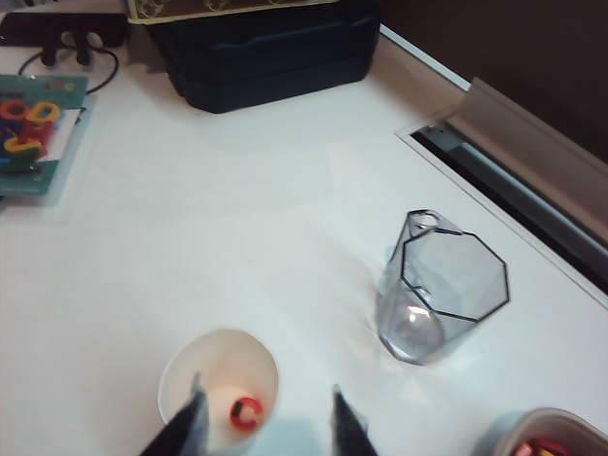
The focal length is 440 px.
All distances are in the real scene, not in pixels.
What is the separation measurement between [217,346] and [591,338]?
34.5 cm

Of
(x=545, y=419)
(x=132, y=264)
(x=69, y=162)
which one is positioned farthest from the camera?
(x=69, y=162)

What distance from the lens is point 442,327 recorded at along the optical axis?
0.307 m

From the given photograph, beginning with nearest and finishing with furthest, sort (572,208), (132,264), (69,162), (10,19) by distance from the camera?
(132,264) → (69,162) → (572,208) → (10,19)

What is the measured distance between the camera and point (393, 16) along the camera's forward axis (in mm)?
680

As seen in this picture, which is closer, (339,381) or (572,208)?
(339,381)

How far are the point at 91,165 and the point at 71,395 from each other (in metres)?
0.247

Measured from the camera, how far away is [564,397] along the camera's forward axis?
373 millimetres

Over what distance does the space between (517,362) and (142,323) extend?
32.5cm

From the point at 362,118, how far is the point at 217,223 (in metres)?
0.251

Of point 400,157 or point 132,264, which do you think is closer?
point 132,264

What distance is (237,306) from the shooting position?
0.394 meters

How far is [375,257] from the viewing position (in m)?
0.442

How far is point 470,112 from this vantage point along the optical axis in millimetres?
583

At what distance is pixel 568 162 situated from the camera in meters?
0.506

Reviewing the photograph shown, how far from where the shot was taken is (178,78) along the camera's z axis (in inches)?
21.41

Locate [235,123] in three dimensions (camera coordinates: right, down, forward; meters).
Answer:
(-0.084, -0.128, 0.547)

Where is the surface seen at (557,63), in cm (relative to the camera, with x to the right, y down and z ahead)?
(29.1, -18.9, 50.7)

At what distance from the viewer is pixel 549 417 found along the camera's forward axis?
0.313 metres

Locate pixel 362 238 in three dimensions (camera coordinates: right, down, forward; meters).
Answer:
(0.060, 0.011, 0.455)

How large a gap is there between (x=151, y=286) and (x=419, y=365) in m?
0.244

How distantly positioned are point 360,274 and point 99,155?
0.313 meters
